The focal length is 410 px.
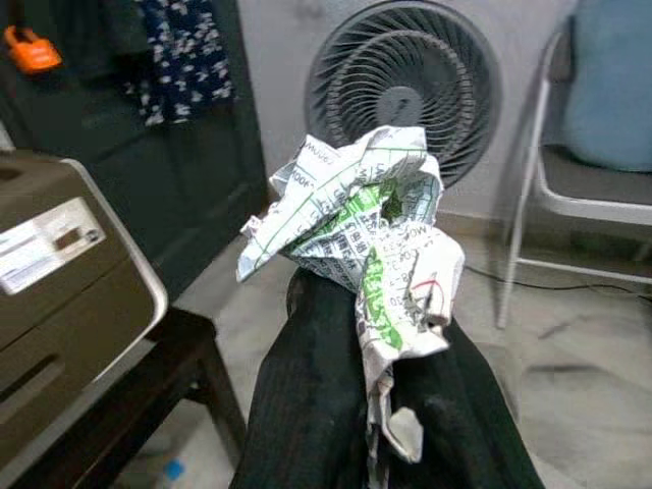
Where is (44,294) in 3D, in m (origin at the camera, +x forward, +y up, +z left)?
(0.376, -0.049, 0.255)

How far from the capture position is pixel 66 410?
0.392 metres

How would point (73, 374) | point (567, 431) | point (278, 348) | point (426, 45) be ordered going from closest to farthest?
1. point (278, 348)
2. point (73, 374)
3. point (426, 45)
4. point (567, 431)

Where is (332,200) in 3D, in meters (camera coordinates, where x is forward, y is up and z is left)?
(0.076, 0.007, -0.001)

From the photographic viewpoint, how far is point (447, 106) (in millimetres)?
541

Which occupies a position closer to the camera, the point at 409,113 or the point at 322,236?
the point at 322,236

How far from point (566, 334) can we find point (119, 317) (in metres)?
1.029

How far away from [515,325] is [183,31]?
3.680ft

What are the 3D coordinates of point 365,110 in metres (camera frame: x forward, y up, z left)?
(0.561, 0.176, -0.054)

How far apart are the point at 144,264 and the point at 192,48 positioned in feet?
2.646

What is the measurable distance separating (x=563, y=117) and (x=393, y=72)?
695mm

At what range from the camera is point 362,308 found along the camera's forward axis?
0.067 meters

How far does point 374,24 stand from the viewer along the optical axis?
52.1 centimetres

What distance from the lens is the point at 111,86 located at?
0.947m

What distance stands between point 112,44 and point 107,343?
0.702 m

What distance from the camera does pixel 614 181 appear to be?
2.943 feet

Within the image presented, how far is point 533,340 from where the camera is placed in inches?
40.47

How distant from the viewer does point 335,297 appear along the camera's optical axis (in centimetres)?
7.4

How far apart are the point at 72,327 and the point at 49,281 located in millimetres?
50

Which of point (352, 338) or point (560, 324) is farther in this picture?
point (560, 324)

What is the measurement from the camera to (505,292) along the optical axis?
1052mm

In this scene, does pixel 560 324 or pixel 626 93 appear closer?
pixel 626 93

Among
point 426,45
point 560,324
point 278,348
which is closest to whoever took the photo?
point 278,348
